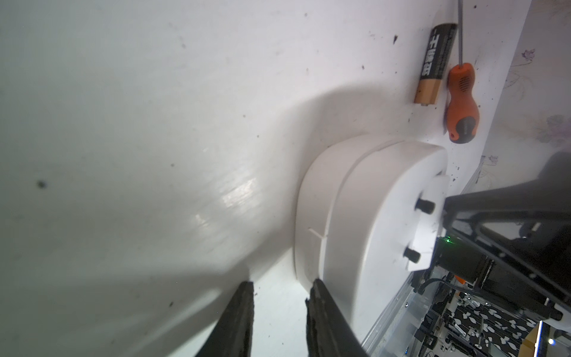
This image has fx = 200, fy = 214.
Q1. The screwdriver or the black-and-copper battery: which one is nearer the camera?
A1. The black-and-copper battery

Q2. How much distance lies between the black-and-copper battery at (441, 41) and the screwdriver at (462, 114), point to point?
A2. 101 millimeters

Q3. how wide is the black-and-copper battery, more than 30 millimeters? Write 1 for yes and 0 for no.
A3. 0

